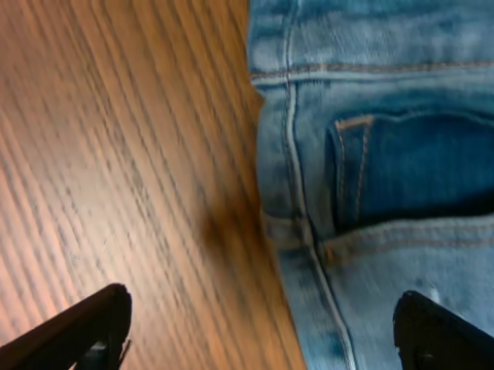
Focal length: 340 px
> How far is the jeans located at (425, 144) from the tool's pointing line, up or down, in the wrist camera image, in mm? Just the number. Count up as positive.
33
